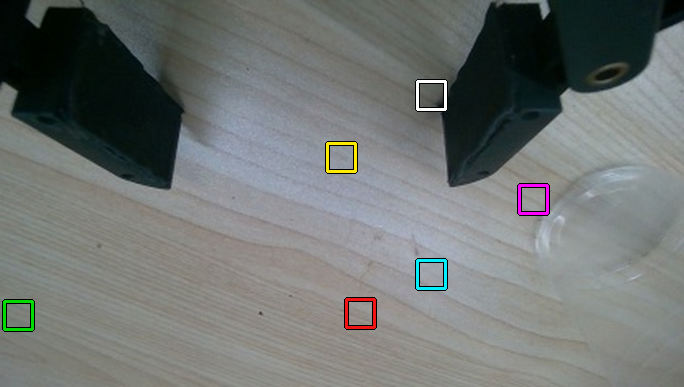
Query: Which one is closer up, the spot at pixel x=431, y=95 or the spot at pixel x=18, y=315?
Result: The spot at pixel x=431, y=95.
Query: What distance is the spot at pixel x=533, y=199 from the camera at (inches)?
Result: 4.6 in.
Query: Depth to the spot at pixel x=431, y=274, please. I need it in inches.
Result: 5.2 in.
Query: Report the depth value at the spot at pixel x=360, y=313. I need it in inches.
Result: 5.6 in.
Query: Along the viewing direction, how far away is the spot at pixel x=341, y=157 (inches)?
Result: 4.3 in.
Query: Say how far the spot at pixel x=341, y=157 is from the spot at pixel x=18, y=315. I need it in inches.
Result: 5.8 in.
